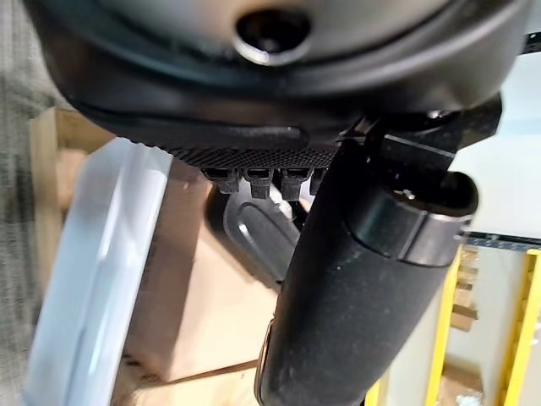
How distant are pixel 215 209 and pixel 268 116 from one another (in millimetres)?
267

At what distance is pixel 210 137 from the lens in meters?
0.061

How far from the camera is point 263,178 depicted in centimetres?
15.5

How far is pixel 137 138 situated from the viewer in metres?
0.062

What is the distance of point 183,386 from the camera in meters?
0.314

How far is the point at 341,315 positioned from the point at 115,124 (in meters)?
0.073

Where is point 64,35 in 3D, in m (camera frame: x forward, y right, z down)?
(0.040, -0.035, -0.029)

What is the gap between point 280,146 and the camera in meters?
0.066

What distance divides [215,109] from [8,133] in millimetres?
580

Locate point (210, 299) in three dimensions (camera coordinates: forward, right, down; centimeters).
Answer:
(33.2, -9.4, 11.3)

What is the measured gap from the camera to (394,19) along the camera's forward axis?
0.125 ft

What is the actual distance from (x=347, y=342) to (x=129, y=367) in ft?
1.113

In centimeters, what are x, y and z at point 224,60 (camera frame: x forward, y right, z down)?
(4.4, -1.0, -2.7)

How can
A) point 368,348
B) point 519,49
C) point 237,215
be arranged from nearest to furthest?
point 519,49
point 368,348
point 237,215

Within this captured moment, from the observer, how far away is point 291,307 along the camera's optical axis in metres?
0.076

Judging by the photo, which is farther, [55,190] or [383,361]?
[55,190]

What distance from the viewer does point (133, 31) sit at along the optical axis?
1.56 inches

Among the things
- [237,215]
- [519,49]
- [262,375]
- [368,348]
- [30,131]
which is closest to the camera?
[519,49]

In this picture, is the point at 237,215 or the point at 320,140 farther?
the point at 237,215

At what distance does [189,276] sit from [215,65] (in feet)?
0.961

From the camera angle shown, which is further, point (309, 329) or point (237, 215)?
point (237, 215)

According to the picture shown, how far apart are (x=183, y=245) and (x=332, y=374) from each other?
0.268 m

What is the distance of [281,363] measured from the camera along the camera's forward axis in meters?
0.082
